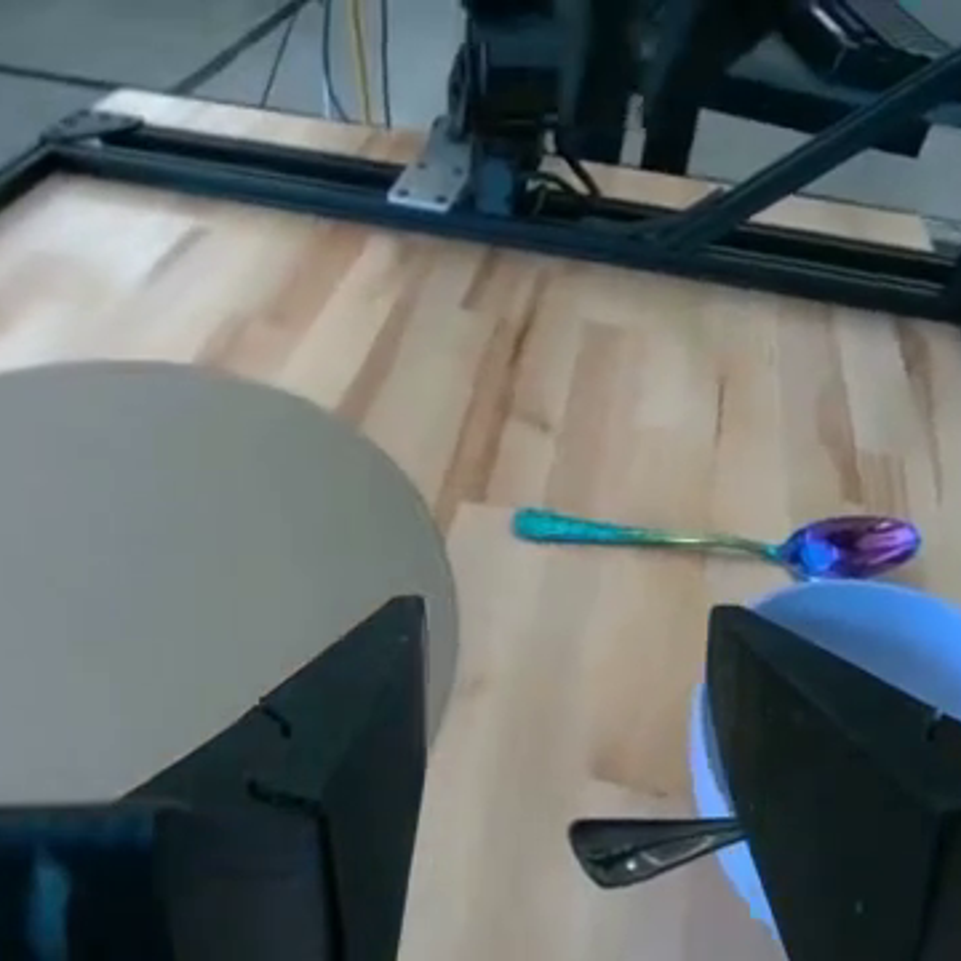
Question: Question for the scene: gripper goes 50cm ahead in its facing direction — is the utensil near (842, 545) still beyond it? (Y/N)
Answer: N

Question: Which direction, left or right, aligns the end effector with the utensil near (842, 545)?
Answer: right

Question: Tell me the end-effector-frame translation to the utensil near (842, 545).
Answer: right: 16.0cm, down: 12.0cm, forward: 30.1cm

